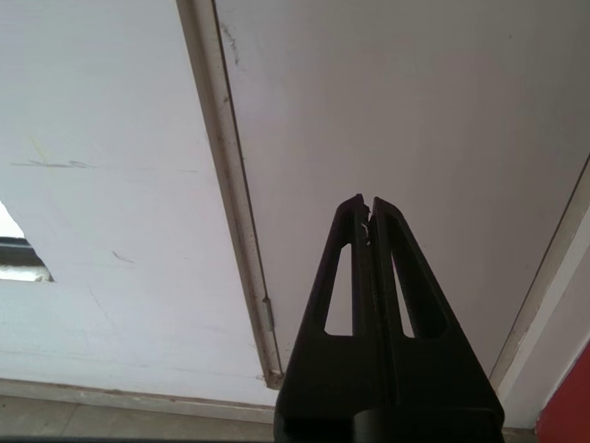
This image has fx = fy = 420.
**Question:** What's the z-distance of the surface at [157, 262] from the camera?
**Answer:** 80.4 cm

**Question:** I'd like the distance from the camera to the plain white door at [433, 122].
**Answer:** 55.7 cm

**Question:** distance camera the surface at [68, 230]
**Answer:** 78.8 cm

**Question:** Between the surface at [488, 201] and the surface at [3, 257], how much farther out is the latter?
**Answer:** 32.2 cm

